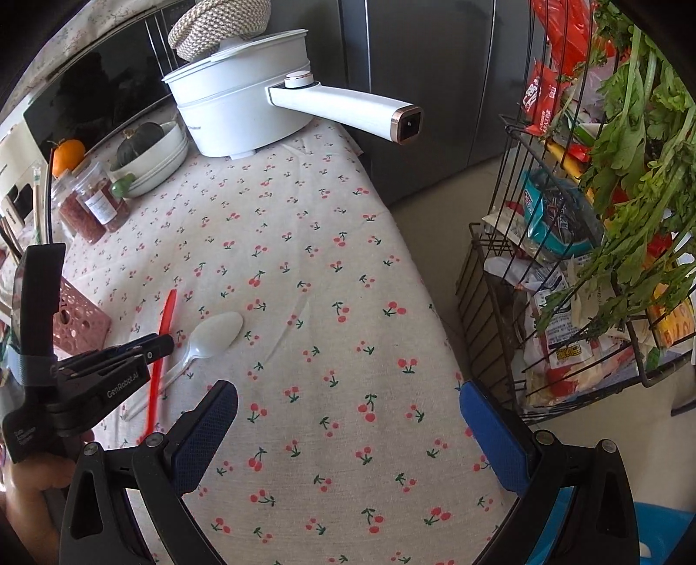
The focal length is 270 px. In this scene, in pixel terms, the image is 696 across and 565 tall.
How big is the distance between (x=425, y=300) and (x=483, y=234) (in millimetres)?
228

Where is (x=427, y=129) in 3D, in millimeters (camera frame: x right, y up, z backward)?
(178, 405, -501)

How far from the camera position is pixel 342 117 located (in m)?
0.22

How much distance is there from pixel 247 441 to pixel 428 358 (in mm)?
143

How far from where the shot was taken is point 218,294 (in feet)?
0.75

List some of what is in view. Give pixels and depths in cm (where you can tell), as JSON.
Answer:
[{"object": "white pot", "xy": [244, 109], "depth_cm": 26.8}, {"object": "wire rack", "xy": [566, 261]}]

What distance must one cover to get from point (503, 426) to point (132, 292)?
1.180 ft

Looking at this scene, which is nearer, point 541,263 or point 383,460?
point 383,460

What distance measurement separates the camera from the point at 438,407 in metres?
0.17

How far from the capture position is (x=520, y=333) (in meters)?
0.27

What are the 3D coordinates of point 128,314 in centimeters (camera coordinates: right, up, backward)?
(-25.0, -1.0, -22.7)

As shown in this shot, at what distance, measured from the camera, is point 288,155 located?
333 mm

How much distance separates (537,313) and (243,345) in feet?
0.90

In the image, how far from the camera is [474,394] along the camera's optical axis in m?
0.10

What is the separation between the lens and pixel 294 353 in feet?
0.64

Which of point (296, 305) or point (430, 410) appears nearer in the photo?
point (430, 410)

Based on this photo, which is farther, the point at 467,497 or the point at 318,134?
the point at 318,134

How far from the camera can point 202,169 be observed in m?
0.35
